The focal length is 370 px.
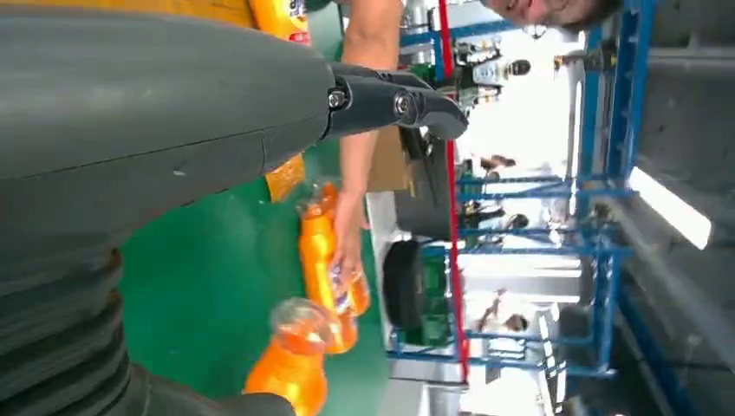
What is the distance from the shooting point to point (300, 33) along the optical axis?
56.0cm

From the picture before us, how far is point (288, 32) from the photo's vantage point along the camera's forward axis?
1.791 feet

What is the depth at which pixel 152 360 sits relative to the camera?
363mm

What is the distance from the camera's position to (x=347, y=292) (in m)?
0.731

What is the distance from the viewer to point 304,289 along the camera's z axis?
27.68 inches
